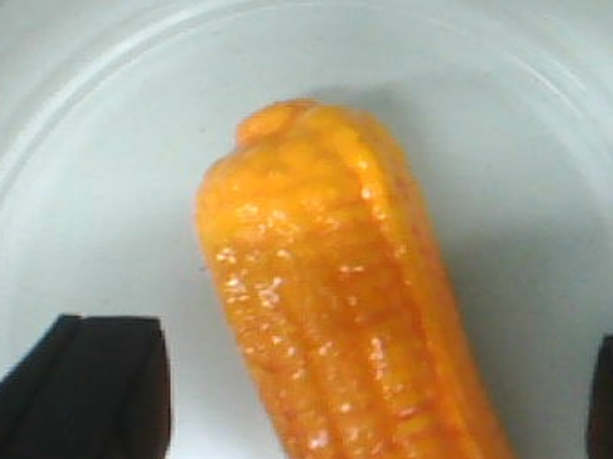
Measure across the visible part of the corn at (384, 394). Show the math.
Physical span ~ 3.8 cm
Opposite edges: (278, 434), (474, 362)
Span in the image = sqrt((474 - 278)**2 + (434 - 362)**2) = 209 px
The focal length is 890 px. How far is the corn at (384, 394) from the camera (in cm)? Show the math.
Distance from the camera = focal length * physical span / span in the image = 890 * 3.8 / 209 = 16.2 cm
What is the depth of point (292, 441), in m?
0.157
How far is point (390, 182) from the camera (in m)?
0.166
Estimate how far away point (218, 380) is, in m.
0.195
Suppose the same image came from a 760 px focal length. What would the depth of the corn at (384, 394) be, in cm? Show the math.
Distance from the camera = focal length * physical span / span in the image = 760 * 3.8 / 209 = 13.8 cm
